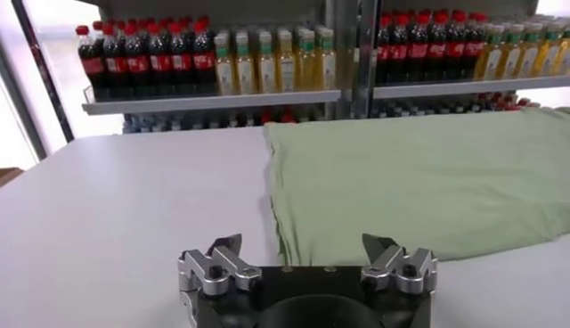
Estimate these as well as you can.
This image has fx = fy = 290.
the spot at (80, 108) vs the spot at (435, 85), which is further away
the spot at (80, 108)
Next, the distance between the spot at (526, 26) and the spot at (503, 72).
approx. 16.5 cm
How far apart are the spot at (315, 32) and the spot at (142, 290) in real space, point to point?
approx. 102.0 cm
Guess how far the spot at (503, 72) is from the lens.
approx. 110.5 cm
